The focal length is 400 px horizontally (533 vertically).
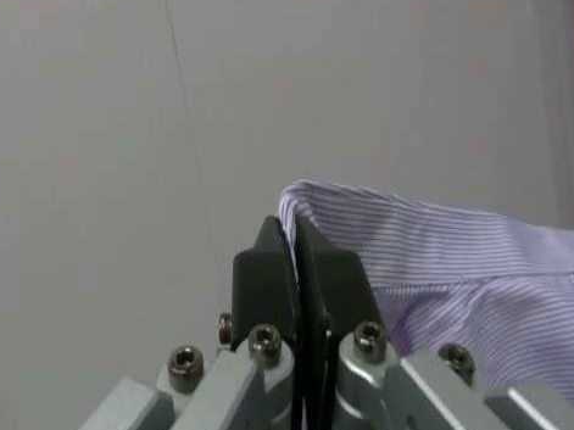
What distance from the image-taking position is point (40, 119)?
55.3cm

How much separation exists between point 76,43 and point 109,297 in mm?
291

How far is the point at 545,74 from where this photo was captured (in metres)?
0.862

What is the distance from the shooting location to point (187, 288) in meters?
0.630

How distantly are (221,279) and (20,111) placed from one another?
0.354 m

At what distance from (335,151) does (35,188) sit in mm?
488

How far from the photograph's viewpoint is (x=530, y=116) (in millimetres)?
856

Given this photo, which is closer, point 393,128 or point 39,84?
point 39,84

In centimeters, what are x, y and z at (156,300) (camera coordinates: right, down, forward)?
(-21.0, 10.3, 61.3)

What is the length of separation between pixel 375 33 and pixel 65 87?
52.8cm

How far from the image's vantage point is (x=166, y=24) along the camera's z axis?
614mm

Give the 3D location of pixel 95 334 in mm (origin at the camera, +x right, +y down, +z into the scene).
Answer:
(-296, 139, 579)

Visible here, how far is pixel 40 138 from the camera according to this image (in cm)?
55.3

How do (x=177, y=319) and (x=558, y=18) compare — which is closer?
(x=177, y=319)

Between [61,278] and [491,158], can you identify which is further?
[491,158]

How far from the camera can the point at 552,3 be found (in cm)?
85.9

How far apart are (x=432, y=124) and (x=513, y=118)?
18.8 cm

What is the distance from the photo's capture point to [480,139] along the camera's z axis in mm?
820

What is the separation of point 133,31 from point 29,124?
0.185 m

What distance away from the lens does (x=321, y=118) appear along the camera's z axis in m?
0.710

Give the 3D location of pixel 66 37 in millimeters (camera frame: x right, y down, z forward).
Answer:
(-326, -197, 564)
